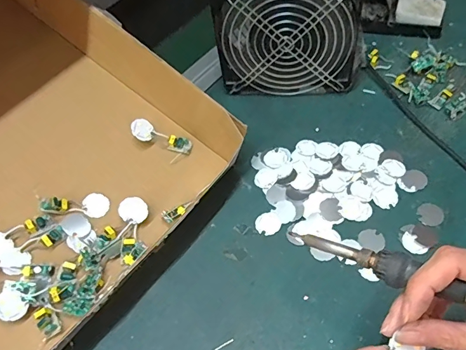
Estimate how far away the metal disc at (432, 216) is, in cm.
39.3
